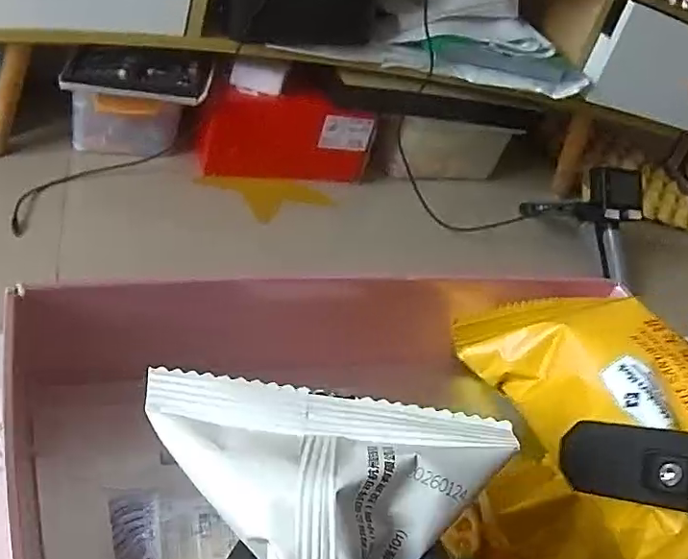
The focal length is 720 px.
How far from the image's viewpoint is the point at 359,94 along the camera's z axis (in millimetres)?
935

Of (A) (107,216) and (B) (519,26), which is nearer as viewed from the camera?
(A) (107,216)

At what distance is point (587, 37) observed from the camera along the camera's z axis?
94.8 centimetres

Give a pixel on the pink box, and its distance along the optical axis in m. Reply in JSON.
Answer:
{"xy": [17, 425], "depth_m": 0.175}

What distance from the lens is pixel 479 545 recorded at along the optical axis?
0.672 ft

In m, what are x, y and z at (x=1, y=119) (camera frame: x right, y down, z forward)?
(-0.441, -0.219, 0.844)

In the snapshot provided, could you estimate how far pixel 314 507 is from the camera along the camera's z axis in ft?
0.39

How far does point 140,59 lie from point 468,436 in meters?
0.83

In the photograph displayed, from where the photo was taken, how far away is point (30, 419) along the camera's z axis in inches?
8.01

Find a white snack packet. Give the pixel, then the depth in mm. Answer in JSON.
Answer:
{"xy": [334, 482], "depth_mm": 121}

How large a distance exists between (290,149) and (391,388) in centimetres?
72.7

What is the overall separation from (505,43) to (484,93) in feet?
0.26

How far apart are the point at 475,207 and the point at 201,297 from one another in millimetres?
874

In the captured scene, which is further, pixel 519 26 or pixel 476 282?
pixel 519 26

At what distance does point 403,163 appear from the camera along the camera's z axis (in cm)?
105.2

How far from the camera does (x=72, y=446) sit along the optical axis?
0.694ft

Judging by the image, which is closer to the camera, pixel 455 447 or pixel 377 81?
pixel 455 447

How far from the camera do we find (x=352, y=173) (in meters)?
1.01

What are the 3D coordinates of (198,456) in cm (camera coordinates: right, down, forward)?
(-2.7, 3.2, 12.7)
